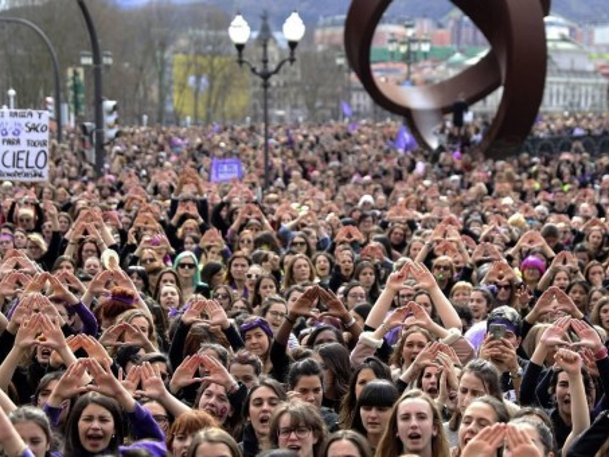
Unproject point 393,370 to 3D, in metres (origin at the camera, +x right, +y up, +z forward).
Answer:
(0.50, -0.80, 11.01)

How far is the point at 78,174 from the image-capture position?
3404 cm

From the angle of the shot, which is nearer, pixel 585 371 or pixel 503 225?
pixel 585 371

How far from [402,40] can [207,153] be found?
1784 centimetres

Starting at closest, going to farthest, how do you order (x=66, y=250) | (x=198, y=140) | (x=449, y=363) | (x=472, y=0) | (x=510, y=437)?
(x=510, y=437) → (x=449, y=363) → (x=66, y=250) → (x=472, y=0) → (x=198, y=140)

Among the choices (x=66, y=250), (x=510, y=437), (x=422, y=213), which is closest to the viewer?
(x=510, y=437)

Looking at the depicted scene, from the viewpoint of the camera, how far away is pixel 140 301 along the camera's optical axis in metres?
12.6

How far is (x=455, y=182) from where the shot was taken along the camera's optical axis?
94.7ft

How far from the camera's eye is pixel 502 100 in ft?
121

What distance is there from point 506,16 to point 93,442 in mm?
27989

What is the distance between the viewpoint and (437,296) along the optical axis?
1239 cm

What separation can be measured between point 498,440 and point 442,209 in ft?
49.4

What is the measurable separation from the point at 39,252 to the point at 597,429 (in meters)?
9.63

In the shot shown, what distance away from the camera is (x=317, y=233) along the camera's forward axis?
1963 centimetres

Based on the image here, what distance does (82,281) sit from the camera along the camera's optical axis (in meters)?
15.2

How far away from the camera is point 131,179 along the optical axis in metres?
28.0

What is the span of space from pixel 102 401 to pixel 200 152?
39549mm

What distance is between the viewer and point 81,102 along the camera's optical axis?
6532 cm

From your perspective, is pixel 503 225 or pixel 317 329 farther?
pixel 503 225

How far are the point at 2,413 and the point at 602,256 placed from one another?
11.7 meters

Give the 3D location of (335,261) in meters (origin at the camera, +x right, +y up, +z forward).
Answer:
(0.26, -0.27, 16.30)

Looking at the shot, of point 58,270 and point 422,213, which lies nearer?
point 58,270

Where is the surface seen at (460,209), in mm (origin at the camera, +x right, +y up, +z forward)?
(1976, 247, 24726)
